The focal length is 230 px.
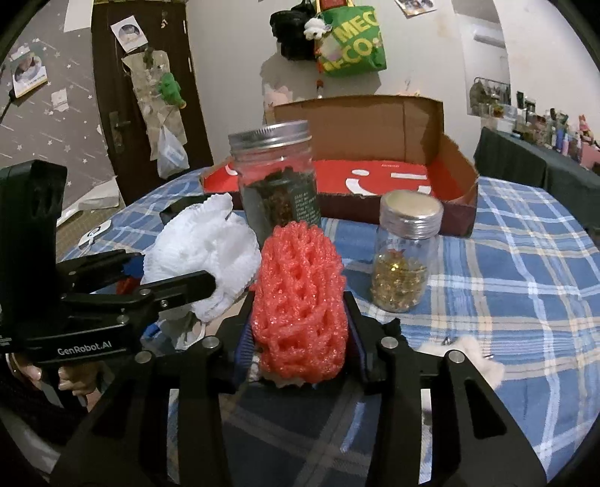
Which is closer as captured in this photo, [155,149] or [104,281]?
[104,281]

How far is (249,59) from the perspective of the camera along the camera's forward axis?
112.3cm

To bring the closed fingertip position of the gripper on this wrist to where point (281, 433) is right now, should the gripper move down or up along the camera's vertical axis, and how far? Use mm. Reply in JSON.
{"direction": "down", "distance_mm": 69}

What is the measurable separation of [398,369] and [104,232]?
553mm

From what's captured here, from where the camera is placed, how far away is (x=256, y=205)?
15.4 cm

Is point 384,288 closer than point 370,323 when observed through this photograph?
No

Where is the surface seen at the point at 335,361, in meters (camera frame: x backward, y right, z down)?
(-0.077, 0.014, 0.046)

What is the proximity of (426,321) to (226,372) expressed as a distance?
13.7 centimetres

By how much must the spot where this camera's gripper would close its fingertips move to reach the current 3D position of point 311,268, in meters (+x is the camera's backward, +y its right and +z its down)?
(0.028, 0.005, -0.024)

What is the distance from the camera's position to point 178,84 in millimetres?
1190

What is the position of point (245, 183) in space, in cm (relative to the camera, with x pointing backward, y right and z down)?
(-14.9, -3.5, -3.7)

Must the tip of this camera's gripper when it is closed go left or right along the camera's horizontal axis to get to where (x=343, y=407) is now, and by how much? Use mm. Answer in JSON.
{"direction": "right", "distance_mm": 24}

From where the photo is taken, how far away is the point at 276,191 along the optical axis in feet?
0.477

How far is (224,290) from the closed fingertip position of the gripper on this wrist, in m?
0.051

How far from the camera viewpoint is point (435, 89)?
2.795 feet

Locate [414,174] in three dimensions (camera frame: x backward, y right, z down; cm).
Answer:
(-36.8, 21.0, -11.7)

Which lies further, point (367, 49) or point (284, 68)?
point (284, 68)

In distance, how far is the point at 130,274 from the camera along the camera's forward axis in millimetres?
150

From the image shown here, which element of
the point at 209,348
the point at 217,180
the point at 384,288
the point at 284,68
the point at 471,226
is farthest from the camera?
the point at 284,68

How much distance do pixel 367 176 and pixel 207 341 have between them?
366 millimetres

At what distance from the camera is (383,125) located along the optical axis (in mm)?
395

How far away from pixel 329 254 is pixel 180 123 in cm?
163.9

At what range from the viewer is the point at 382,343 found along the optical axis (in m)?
0.073

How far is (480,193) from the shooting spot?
0.285 m

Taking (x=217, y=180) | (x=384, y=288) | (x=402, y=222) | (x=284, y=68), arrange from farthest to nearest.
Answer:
(x=284, y=68) → (x=217, y=180) → (x=384, y=288) → (x=402, y=222)

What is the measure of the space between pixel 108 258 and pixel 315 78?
1340mm
